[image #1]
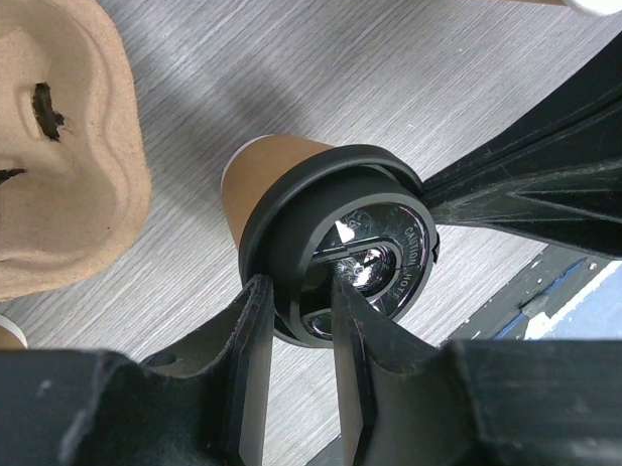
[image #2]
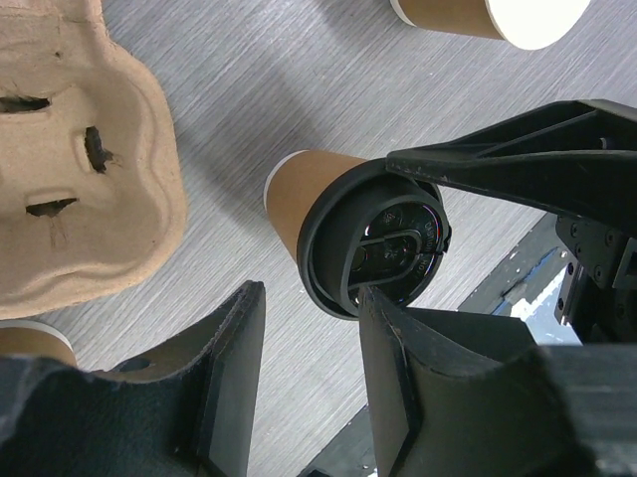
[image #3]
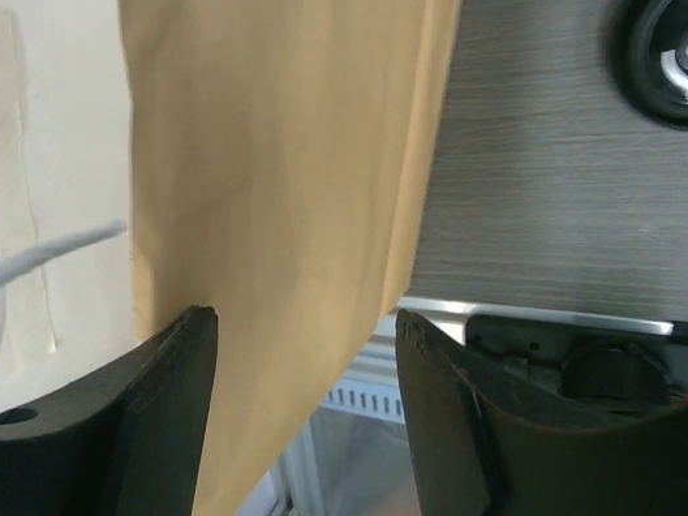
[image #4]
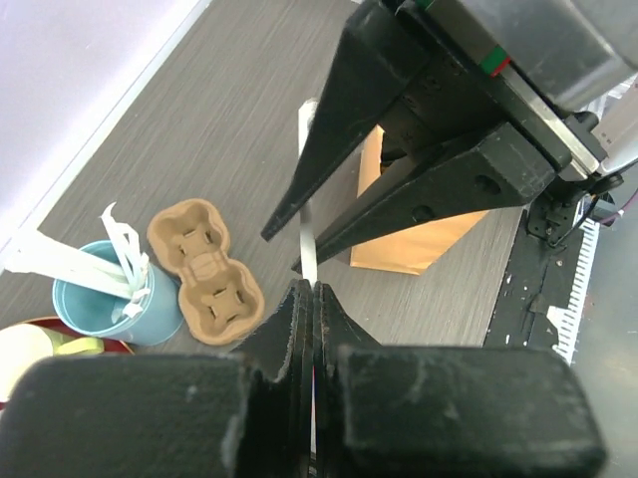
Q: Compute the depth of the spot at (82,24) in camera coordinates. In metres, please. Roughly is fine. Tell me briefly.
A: The scene depth at the spot at (82,24) is 0.59 metres.
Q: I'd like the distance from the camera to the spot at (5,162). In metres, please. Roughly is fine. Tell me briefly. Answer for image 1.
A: The spot at (5,162) is at a depth of 0.15 metres.
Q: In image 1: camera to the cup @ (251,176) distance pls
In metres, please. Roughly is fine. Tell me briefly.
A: The scene depth at the cup @ (251,176) is 0.18 metres.
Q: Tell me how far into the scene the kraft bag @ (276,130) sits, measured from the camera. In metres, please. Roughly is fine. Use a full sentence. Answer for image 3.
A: The range from the camera to the kraft bag @ (276,130) is 0.16 metres.
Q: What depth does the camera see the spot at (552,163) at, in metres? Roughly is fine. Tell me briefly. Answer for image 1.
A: The spot at (552,163) sits 0.12 metres from the camera.
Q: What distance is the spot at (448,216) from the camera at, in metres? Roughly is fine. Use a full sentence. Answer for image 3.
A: Looking through the camera, the spot at (448,216) is about 0.37 metres away.
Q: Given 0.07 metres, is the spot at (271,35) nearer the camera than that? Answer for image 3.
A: nope
